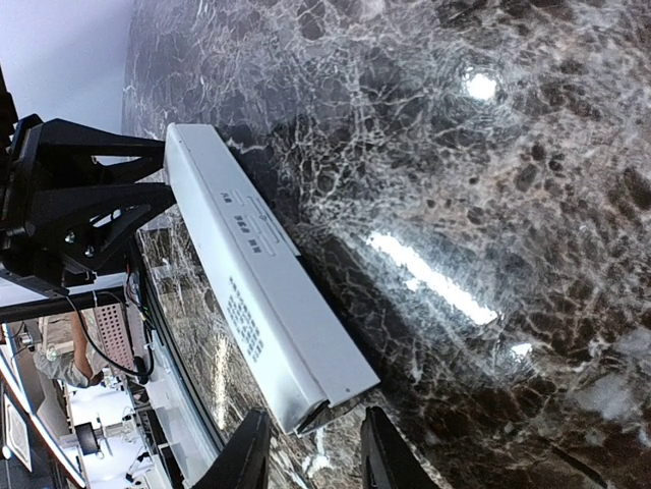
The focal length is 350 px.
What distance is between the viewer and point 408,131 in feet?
0.262

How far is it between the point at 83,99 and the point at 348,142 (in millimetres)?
624

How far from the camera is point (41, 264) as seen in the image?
149mm

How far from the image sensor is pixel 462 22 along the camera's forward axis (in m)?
0.062

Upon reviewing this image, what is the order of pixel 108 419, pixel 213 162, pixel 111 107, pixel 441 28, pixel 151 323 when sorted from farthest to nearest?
pixel 108 419, pixel 111 107, pixel 151 323, pixel 213 162, pixel 441 28

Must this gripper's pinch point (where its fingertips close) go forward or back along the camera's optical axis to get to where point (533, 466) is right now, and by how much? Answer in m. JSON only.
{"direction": "back", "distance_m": 0.034}

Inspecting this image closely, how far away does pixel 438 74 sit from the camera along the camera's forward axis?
0.070 metres

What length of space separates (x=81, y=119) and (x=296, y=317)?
63.8cm

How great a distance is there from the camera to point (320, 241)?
114 millimetres

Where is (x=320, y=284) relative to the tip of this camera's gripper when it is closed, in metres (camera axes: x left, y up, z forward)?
(-0.001, 0.039, 0.024)

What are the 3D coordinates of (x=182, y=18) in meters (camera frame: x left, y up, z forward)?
(0.100, 0.170, 0.211)

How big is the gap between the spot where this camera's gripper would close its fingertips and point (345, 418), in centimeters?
2.8

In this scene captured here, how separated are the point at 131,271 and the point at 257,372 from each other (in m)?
0.469

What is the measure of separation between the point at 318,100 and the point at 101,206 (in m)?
0.118

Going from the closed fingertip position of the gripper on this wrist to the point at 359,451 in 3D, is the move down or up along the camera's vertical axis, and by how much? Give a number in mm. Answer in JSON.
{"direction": "down", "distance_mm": 24}

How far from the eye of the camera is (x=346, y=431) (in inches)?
4.62

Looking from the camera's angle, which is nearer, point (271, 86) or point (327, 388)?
point (327, 388)

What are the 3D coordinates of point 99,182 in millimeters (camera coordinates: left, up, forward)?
(138, 40, 190)

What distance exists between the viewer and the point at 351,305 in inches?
4.17

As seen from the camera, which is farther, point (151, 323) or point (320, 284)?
point (151, 323)

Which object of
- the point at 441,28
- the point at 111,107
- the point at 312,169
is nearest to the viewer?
the point at 441,28

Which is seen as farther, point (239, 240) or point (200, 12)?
point (200, 12)

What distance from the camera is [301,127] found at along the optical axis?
0.114 m

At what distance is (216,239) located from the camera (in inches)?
4.74

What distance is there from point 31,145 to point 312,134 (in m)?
0.161

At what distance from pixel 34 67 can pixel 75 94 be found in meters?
0.098

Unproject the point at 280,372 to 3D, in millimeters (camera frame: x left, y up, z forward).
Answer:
(10, -35, 91)
